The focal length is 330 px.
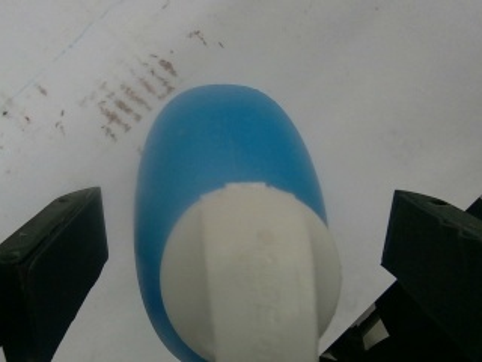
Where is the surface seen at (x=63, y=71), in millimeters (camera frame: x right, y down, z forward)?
(-131, -81, 230)

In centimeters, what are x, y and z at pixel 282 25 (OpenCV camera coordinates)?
(3.1, -12.1, 25.5)

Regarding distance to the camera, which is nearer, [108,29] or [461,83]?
[108,29]

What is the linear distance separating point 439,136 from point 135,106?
23.7 cm

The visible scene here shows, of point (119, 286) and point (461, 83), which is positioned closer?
point (119, 286)

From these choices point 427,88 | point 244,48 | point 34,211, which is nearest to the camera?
point 34,211

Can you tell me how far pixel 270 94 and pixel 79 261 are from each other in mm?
204

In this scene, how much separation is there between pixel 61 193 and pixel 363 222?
0.23m

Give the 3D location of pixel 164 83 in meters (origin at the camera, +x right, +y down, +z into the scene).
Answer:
(-0.057, -0.073, 0.240)

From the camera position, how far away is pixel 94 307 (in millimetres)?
228

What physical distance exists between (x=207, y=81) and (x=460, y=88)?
0.20 metres

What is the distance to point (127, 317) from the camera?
9.12 inches

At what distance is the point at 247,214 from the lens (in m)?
0.06

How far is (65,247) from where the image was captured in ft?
0.23

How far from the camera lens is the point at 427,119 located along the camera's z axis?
0.27 metres

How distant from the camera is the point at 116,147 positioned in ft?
0.77

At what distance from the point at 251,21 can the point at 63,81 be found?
148 mm

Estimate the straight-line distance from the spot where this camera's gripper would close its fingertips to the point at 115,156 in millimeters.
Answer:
154

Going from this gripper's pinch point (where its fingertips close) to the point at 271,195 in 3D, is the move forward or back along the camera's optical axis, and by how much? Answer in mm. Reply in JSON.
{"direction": "back", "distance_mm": 53}

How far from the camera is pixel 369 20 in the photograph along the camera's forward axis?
26.6cm

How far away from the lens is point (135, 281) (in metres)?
0.23

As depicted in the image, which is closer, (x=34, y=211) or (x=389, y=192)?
(x=34, y=211)

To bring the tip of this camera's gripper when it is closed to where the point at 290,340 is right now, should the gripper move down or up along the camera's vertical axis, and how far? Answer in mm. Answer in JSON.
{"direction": "down", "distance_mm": 17}

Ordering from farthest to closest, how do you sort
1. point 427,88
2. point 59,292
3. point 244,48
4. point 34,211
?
point 427,88 > point 244,48 > point 34,211 > point 59,292

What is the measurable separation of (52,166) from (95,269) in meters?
0.17

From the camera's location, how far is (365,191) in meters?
0.26

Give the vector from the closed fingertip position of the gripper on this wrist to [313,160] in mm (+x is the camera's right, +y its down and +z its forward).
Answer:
(55, -22, 143)
